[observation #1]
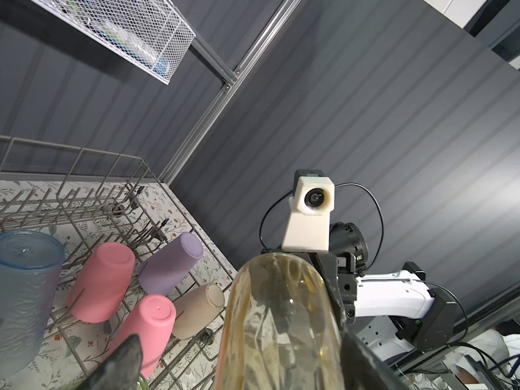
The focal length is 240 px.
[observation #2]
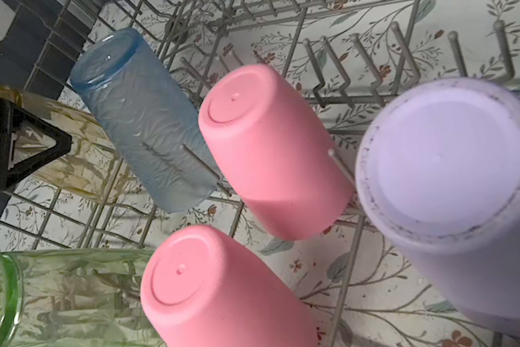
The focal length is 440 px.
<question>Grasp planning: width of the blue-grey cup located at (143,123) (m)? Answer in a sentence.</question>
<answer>A gripper closing on the blue-grey cup located at (143,123) needs an opening of about 0.072 meters.</answer>
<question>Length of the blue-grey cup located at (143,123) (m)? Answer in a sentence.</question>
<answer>Lengthwise, the blue-grey cup located at (143,123) comes in at around 0.152 meters.</answer>
